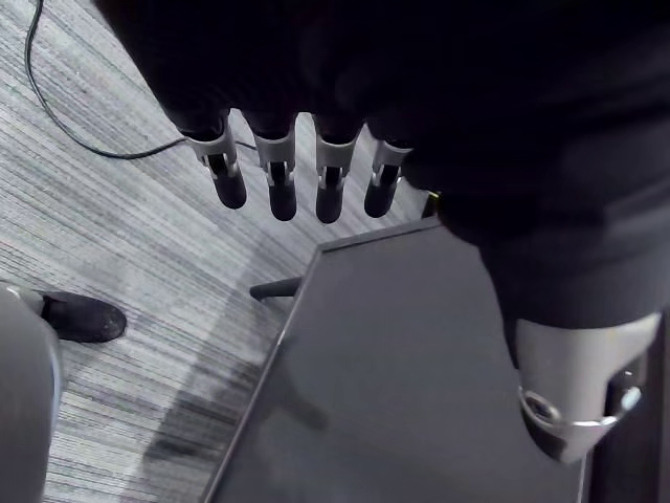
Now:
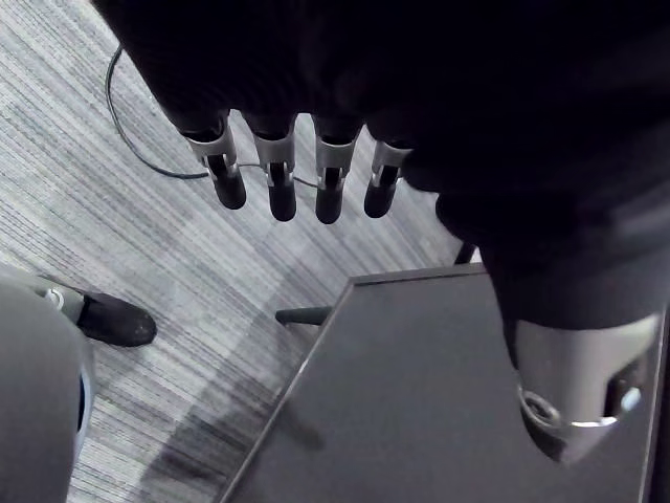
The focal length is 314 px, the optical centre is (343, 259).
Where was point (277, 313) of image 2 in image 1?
[252, 290]
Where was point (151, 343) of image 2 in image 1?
[124, 335]
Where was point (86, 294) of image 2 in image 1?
[45, 295]
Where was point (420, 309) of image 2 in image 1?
[388, 268]
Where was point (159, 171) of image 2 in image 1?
[101, 153]
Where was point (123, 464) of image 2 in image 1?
[116, 456]
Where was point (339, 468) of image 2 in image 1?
[326, 425]
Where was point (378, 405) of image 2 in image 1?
[357, 362]
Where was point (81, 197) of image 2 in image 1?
[19, 192]
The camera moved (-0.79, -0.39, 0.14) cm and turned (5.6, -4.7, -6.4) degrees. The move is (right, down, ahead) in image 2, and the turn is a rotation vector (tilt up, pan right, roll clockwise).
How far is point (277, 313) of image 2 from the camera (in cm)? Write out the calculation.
Match in image 1: (252, 290)
Lens distortion: small
Corrected for the turn = (252, 290) rotated by (-5.6, 4.7, 6.4) degrees = (274, 311)
Shift in x = 274 - 277 = -3 px, too small to triangulate
Estimated depth ~ 68.0 cm
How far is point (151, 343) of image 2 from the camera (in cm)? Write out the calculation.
Match in image 1: (124, 335)
Lens distortion: small
Corrected for the turn = (124, 335) rotated by (-5.6, 4.7, 6.4) degrees = (147, 340)
Shift in x = 147 - 151 = -4 px, too small to triangulate
Estimated depth ~ 54.0 cm
